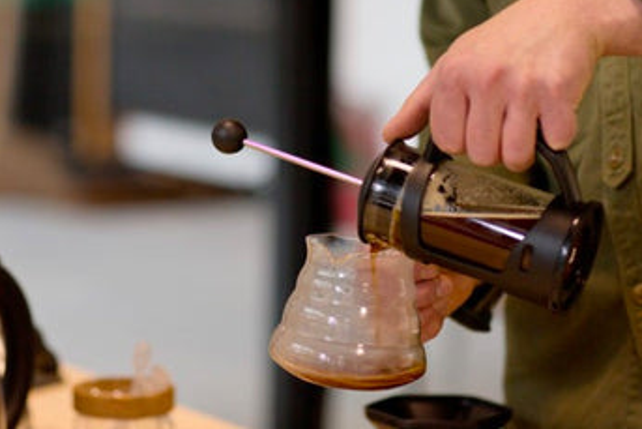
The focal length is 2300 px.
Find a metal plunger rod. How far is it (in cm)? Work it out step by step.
Location: (240, 139)
Endpoints: (214, 130), (360, 184)
Span in pixels = √((360 − 214)² + (184 − 130)²) = 156 px
True span ≈ 9.3 cm
Distance = focal length × true span / span in pixels = 2300 × 9.3 / 156 = 137.1 cm
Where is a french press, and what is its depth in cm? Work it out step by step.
Location: (470, 218)
Endpoints: (212, 135), (594, 255)
Span in pixels = √((594 − 212)² + (255 − 135)²) = 400 px
True span ≈ 23.6 cm
Distance = focal length × true span / span in pixels = 2300 × 23.6 / 400 = 135.7 cm
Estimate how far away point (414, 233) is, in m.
1.36
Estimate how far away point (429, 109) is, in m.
1.36
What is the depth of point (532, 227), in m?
1.34
